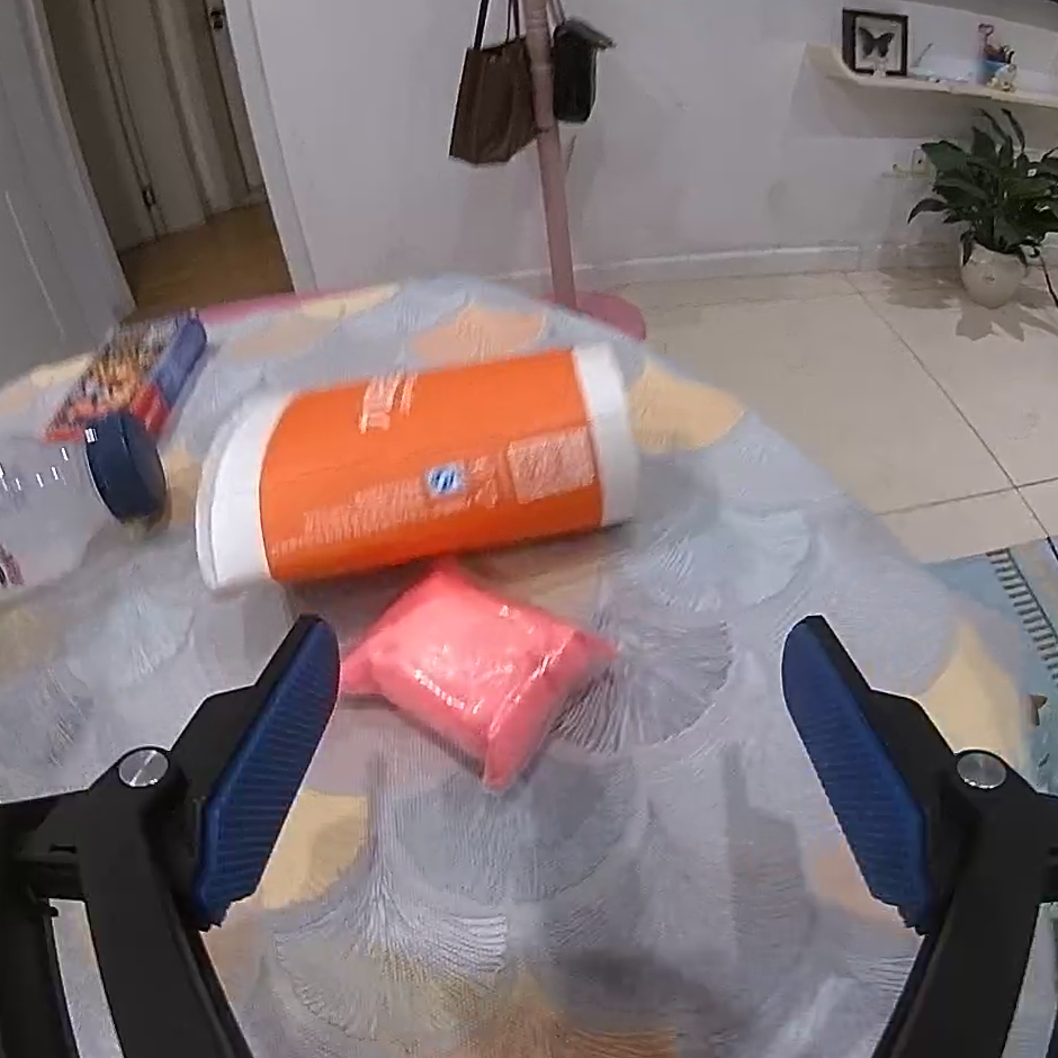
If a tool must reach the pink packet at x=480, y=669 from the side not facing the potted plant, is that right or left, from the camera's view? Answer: Left.
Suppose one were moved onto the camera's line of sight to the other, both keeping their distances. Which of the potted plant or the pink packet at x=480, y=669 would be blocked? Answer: The potted plant.
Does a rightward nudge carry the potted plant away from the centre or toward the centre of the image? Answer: Away from the centre.
